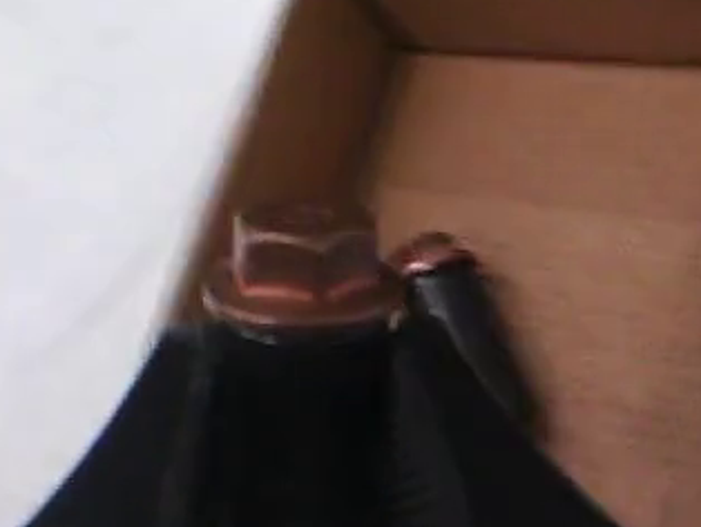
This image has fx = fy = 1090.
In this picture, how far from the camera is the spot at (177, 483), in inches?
3.7 in.
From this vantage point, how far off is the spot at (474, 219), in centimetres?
24.4 cm.
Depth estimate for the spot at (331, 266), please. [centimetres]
10.3 cm.
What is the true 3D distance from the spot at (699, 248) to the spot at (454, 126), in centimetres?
6.0 cm.
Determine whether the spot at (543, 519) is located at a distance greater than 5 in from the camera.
No.
